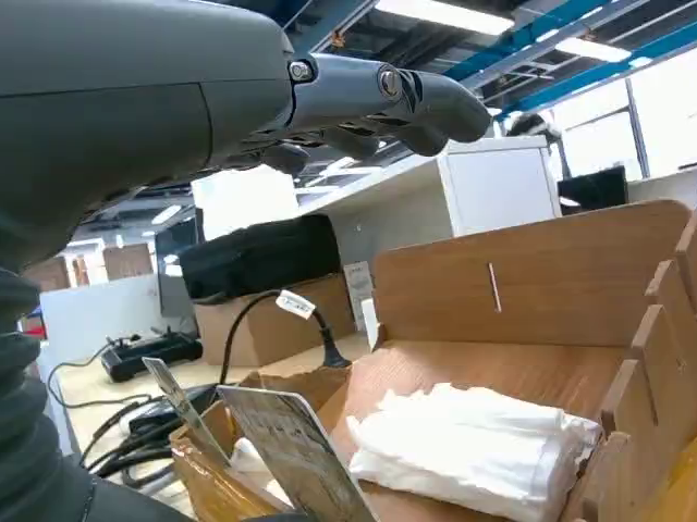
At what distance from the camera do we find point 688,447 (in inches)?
5.56

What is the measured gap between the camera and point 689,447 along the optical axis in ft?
0.46

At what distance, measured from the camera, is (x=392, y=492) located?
20.0 centimetres

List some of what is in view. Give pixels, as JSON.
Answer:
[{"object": "card", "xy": [296, 450]}]

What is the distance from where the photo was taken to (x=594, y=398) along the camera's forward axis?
0.631 feet
